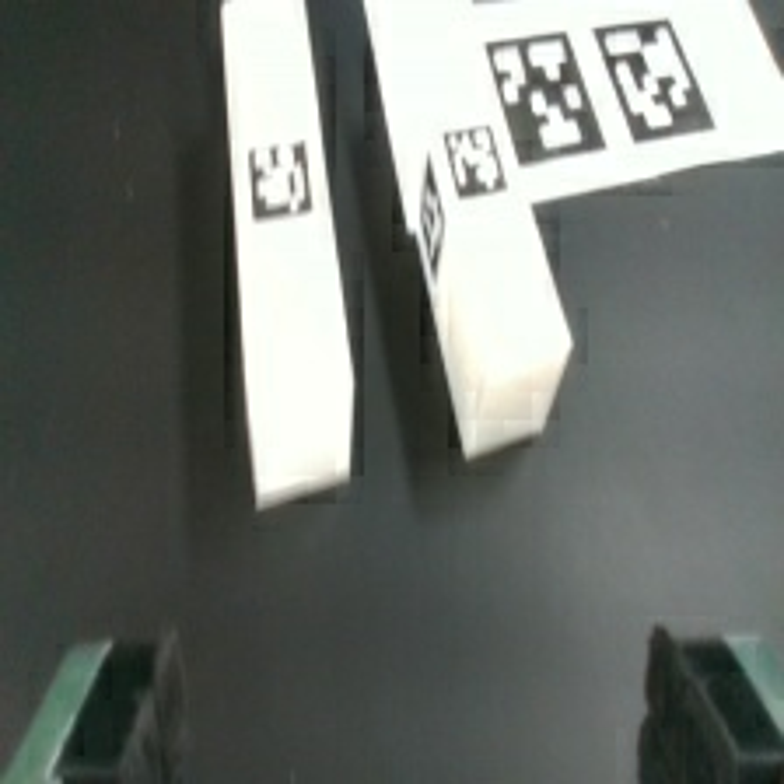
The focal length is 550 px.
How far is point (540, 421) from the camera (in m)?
0.197
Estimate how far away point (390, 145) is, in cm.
23.9
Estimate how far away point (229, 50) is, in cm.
20.2
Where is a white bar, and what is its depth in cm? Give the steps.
Location: (295, 341)
Endpoints: (239, 254), (333, 247)
Span in the image = sqrt((333 - 239)^2 + (254 - 247)^2) = 94 px
True span ≈ 2.9 cm
Depth = focal length * true span / span in the image = 550 * 2.9 / 94 = 17.0 cm
